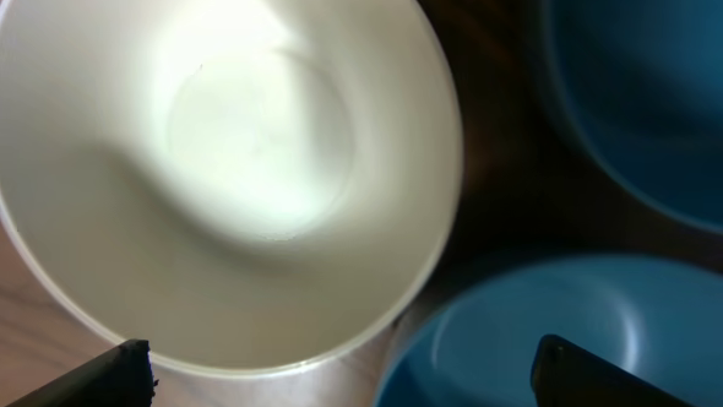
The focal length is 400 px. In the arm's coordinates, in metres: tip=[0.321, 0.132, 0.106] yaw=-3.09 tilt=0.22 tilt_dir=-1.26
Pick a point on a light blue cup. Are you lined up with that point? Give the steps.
Light blue cup: pixel (634, 307)
Spot straight below the gripper: (343, 232)
Gap right in the picture ~ 0.151 m
Gap up in the picture ~ -0.038 m
Picture right, in the arm's axes = (cos(yaw), sin(yaw)) = (cos(-3.09), sin(-3.09)) = (-0.999, -0.052)
Picture up, in the arm's axes = (-sin(yaw), cos(yaw)) = (0.052, -0.999)
Move = gap right * picture right + gap up * picture up = 0.151 * (-0.999, -0.052) + (-0.038) * (0.052, -0.999) = (-0.153, 0.030) m
Goal = tip + move = (0.321, 0.132) + (-0.153, 0.030) = (0.168, 0.162) m
Length of the move = sqrt((-0.153)**2 + 0.030**2) = 0.156 m
Lined up (within 0.02 m)? 0.156 >= 0.02, so no
